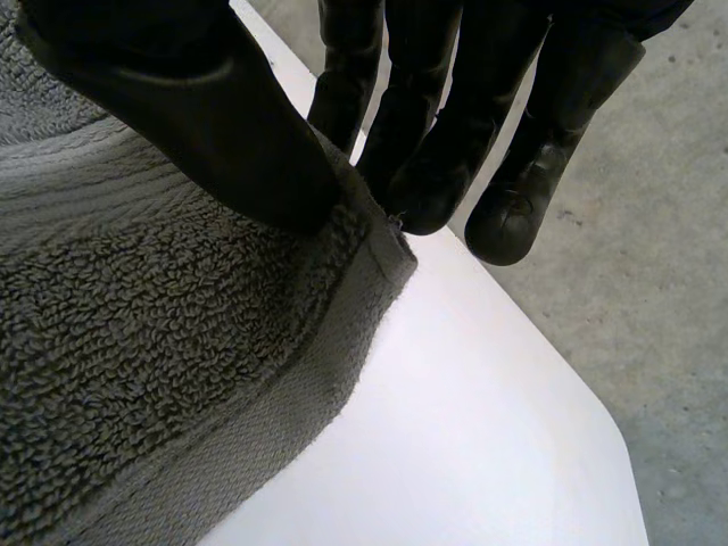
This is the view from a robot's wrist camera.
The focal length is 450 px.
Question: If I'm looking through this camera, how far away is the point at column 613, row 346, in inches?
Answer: 20.0

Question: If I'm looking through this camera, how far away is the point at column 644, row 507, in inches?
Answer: 21.8

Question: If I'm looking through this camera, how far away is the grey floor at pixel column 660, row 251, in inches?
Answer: 18.2

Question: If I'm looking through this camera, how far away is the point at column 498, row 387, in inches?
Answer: 13.8

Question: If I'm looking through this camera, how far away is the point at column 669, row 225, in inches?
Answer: 17.8

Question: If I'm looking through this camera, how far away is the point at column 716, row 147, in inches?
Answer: 16.4

